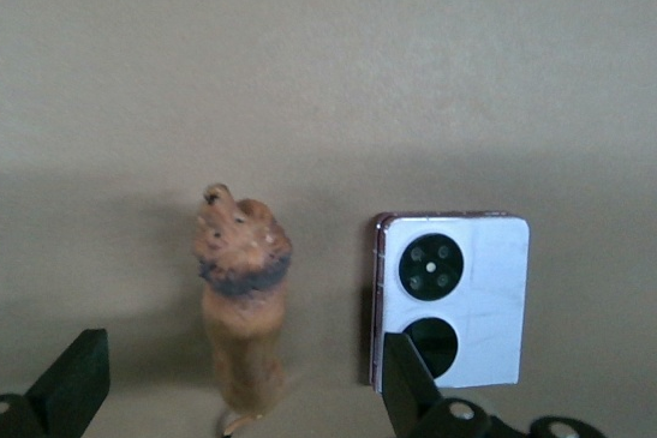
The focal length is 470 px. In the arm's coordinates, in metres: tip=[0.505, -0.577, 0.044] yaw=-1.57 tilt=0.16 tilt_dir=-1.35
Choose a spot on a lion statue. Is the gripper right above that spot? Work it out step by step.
Lion statue: at (242, 312)
Going straight down, the gripper lands at: (246, 358)
Offset right in the image ≈ -0.002 m
Offset up in the image ≈ 0.020 m
Image right, in the arm's axes = (cos(yaw), sin(yaw)) = (cos(-1.57), sin(-1.57)) = (0.001, -1.000)
Image up, in the arm's axes = (-sin(yaw), cos(yaw)) = (1.000, 0.001)
Move = offset right × image right + offset up × image up = -0.002 × (0.001, -1.000) + 0.020 × (1.000, 0.001) = (0.020, 0.002) m
Target = tip + move = (0.505, -0.577) + (0.020, 0.002) = (0.525, -0.575) m
Length of the move = √(0.020² + 0.002²) = 0.02010 m
Lined up (within 0.02 m)? 0.02010 ≥ 0.02, so no
